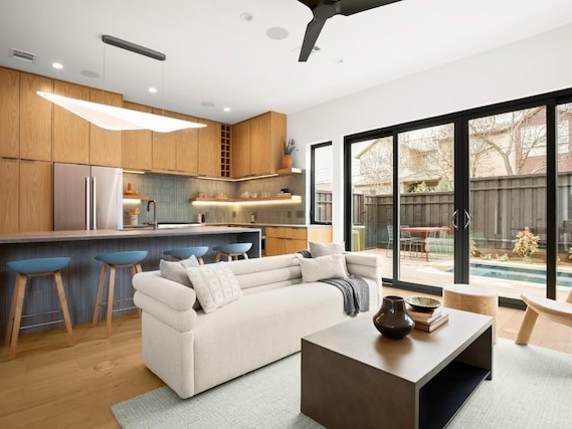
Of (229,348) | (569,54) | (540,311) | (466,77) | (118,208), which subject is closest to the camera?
(229,348)

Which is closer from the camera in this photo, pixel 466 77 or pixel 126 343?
pixel 126 343

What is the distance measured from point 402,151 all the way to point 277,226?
2502 mm

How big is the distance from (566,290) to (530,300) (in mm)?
1517

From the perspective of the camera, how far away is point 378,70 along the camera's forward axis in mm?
4516

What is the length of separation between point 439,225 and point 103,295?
4.30 meters

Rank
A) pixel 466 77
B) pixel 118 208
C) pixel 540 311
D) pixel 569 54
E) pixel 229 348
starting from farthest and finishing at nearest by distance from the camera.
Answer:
pixel 118 208
pixel 466 77
pixel 569 54
pixel 540 311
pixel 229 348

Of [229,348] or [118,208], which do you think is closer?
[229,348]

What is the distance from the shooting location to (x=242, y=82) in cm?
493

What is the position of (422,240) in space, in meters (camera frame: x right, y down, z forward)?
(1.98, 0.38, 4.83)

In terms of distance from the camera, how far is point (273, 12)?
10.4 feet

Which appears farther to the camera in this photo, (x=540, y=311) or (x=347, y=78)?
(x=347, y=78)

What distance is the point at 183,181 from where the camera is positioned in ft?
22.8

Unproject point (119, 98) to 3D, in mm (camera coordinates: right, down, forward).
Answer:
(-2719, -1880, 5289)

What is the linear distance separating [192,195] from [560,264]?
619 centimetres

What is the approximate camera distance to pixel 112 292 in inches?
119

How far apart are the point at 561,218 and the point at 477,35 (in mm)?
2201

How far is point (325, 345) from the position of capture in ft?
5.87

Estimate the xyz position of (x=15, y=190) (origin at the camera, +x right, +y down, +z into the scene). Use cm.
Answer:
(-370, -33, 441)

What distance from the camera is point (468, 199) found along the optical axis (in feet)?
14.1

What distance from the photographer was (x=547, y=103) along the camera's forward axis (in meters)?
3.72

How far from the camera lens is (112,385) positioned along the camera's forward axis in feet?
7.07

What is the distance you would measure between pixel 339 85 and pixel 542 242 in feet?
11.0
